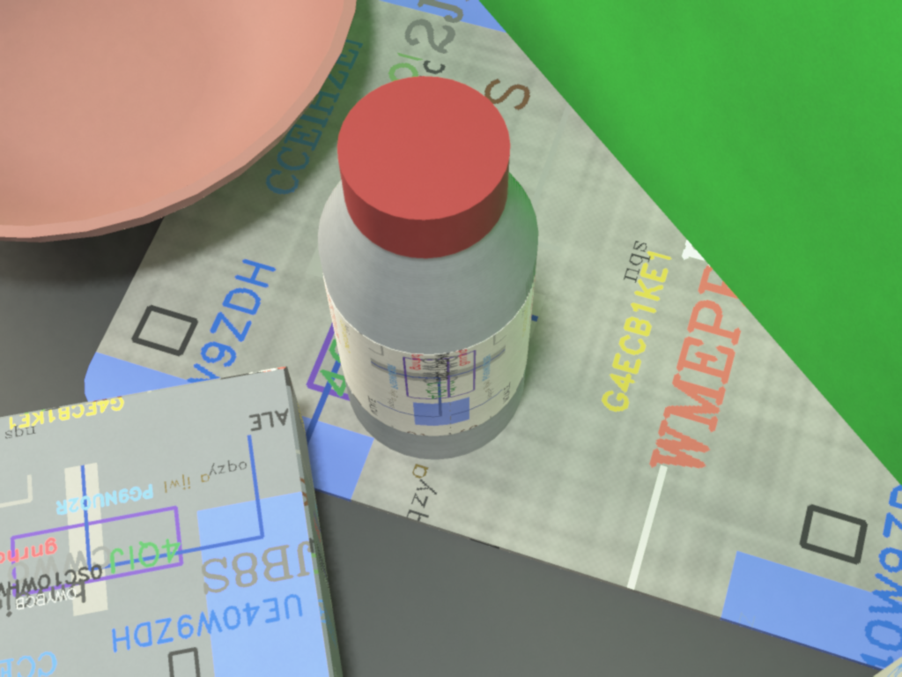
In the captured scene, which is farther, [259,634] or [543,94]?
[543,94]

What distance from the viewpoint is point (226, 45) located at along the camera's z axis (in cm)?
34.4

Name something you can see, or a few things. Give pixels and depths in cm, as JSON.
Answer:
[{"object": "bottle", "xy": [429, 267], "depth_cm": 22.6}]

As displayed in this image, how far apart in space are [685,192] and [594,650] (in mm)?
111

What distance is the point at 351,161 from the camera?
0.217 meters

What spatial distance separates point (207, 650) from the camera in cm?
24.3

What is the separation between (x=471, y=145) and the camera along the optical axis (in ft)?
0.717

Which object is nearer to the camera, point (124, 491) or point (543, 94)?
point (124, 491)

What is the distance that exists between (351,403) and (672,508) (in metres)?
0.078

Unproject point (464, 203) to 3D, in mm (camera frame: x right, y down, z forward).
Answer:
(2, -23, 213)

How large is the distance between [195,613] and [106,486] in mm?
33

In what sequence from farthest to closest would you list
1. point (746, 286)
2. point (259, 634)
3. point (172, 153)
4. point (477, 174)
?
1. point (172, 153)
2. point (746, 286)
3. point (259, 634)
4. point (477, 174)

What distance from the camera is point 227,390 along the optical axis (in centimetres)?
26.7

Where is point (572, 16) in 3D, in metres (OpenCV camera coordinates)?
(0.030, -0.079, 0.311)

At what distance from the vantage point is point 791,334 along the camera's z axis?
29.9cm

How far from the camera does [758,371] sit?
30.4 centimetres

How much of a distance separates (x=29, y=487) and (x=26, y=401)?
0.169 feet

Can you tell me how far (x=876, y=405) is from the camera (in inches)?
11.08
